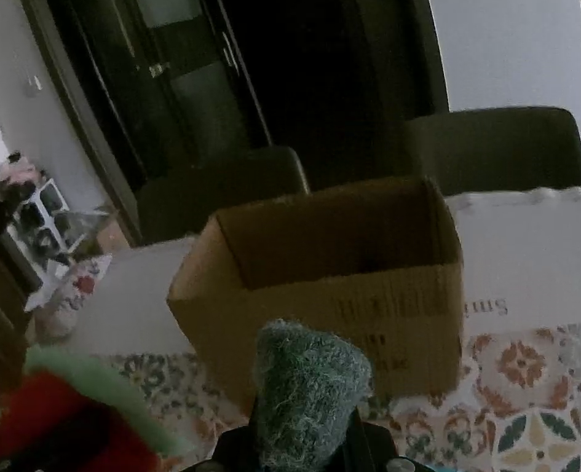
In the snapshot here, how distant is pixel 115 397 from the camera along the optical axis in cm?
12.0

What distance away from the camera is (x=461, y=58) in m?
1.14

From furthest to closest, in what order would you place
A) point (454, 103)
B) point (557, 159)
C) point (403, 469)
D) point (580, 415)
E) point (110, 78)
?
1. point (110, 78)
2. point (454, 103)
3. point (557, 159)
4. point (580, 415)
5. point (403, 469)

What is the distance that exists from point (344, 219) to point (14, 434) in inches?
13.49

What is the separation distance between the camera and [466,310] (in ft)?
1.27

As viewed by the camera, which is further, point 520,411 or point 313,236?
point 313,236

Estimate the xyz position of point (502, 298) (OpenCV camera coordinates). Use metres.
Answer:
(0.245, 0.064, 0.385)

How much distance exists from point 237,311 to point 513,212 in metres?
0.46

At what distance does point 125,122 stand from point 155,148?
0.663 ft

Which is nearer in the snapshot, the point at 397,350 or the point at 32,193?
the point at 397,350

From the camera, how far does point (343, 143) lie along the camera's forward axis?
1.59m

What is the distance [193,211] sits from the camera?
2.431 feet

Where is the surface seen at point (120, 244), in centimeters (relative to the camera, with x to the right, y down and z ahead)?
(-88.1, 2.2, 183.1)

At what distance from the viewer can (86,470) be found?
10.5cm

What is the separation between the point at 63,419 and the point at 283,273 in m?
0.34

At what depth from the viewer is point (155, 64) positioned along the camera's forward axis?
148.2 cm

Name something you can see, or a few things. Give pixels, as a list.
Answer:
- open cardboard box (327,268)

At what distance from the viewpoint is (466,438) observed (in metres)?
0.27
